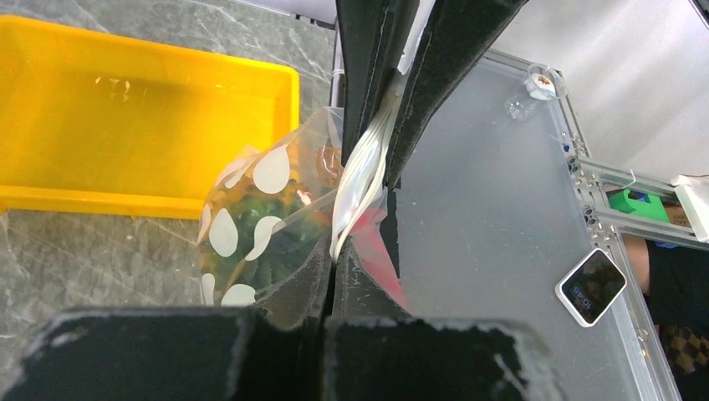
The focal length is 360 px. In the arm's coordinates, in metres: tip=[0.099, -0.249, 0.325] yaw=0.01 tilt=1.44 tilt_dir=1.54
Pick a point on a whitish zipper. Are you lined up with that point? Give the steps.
Whitish zipper: at (359, 180)
Spot straight below the gripper: (338, 245)
Offset right in the picture: about -0.003 m
Offset up in the picture: about 0.005 m
Picture right, in the arm's axes = (cos(yaw), sin(yaw)) = (cos(0.01), sin(0.01)) = (1.000, 0.010)
Picture up, in the arm's axes = (-sin(yaw), cos(yaw)) = (-0.010, 1.000)
Move = offset right * picture right + offset up * picture up = -0.003 * (1.000, 0.010) + 0.005 * (-0.010, 1.000) = (-0.003, 0.005) m
Goal = tip + move = (0.099, -0.249) + (-0.003, 0.005) = (0.096, -0.244) m
Length of the move = sqrt((-0.003)^2 + 0.005^2) = 0.006 m
Lined up (within 0.02 m)? 0.006 < 0.02, so yes
